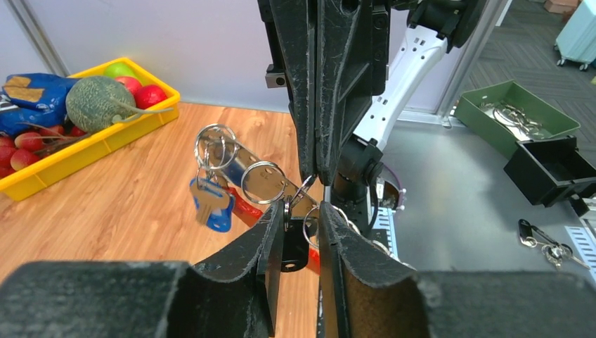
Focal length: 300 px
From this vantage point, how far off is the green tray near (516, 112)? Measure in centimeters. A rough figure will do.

The green tray near (516, 112) sits about 80 centimeters away.

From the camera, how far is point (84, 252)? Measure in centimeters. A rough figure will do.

49 centimeters from the camera.

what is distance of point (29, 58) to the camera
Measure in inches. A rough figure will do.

29 inches or so.

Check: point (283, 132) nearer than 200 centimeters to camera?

yes

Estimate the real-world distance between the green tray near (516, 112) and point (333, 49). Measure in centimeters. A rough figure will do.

About 87 centimeters, straight-line.

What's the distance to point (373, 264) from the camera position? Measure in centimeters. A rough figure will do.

8 centimeters from the camera.

